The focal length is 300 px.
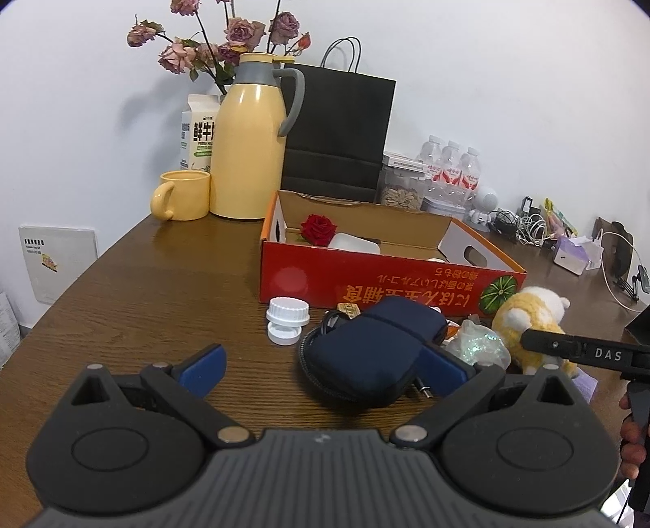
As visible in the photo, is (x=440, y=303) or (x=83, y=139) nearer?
(x=440, y=303)

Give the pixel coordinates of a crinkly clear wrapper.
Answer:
[479,345]

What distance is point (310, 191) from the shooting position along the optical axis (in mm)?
674

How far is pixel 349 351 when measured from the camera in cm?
20.0

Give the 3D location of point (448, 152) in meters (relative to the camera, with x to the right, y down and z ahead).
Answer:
(0.349, -0.331, 0.748)

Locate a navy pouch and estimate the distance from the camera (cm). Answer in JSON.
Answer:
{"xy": [365, 349], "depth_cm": 20.4}

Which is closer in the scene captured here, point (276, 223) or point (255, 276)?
point (255, 276)

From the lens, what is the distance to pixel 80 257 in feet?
2.56

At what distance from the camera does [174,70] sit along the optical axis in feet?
1.42

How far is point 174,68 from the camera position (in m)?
0.42

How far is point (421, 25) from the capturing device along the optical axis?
1.923 feet

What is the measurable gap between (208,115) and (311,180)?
272mm

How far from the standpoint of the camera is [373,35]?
60.3 centimetres

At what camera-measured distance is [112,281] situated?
0.30m

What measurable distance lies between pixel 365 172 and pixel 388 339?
1.733ft

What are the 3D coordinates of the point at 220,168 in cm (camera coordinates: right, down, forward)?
(-18.3, -18.5, 50.1)

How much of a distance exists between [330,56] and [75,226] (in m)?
0.93

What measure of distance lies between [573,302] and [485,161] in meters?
0.51

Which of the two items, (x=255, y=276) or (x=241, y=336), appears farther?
(x=255, y=276)
